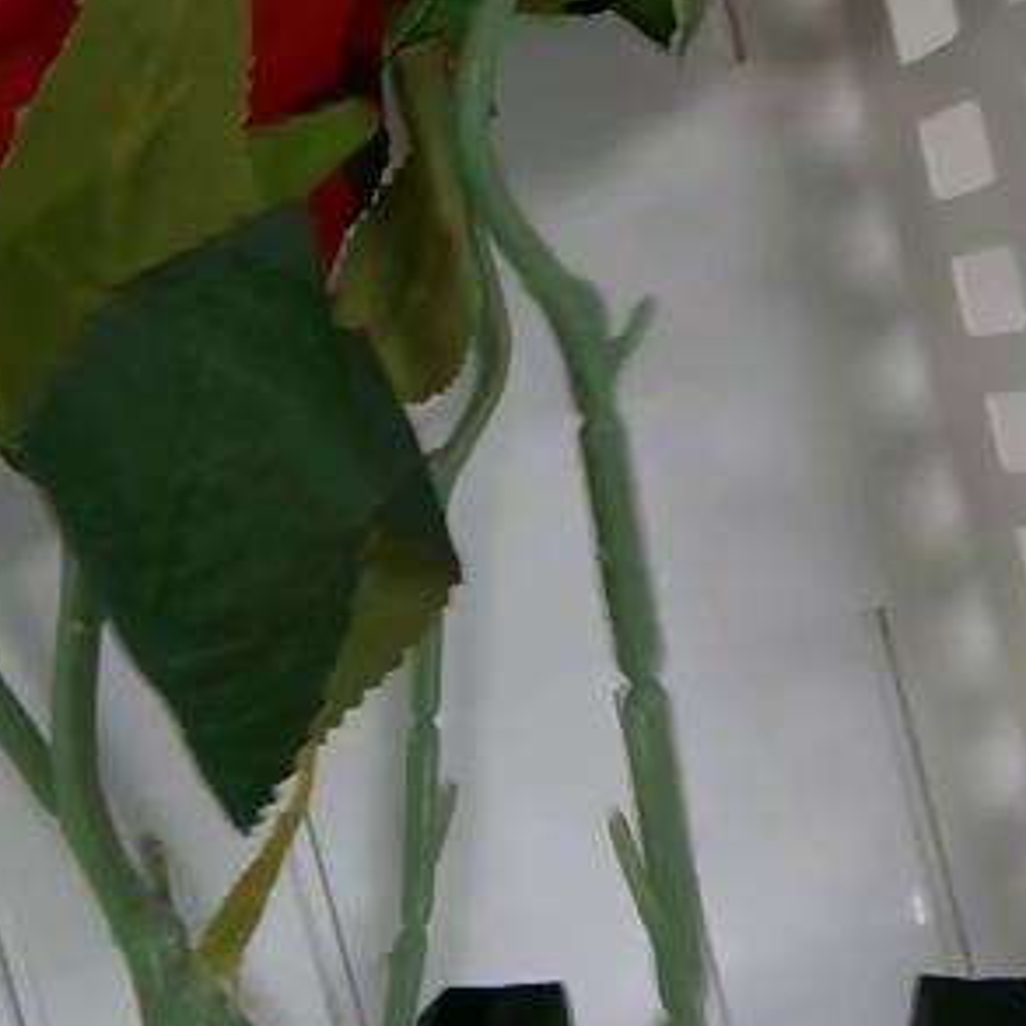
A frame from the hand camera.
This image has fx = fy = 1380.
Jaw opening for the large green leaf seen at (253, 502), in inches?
1.1 inches.

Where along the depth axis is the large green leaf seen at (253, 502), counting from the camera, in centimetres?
11.0 centimetres.

